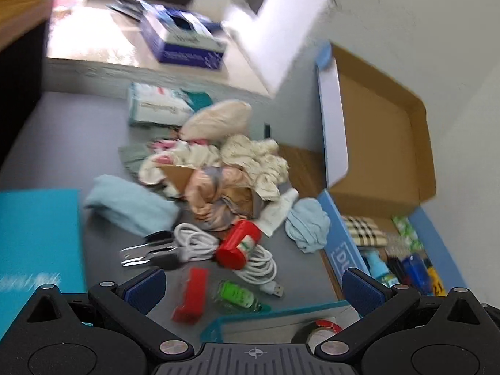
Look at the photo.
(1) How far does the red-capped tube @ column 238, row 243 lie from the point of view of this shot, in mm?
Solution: ~240 millimeters.
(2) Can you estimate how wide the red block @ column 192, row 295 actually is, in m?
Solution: ~0.019 meters.
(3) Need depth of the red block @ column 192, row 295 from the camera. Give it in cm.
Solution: ~20.6 centimeters.
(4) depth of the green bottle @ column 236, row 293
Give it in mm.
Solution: ~243 millimeters.
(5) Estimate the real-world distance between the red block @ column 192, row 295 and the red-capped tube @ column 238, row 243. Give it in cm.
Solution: ~6.1 centimeters.
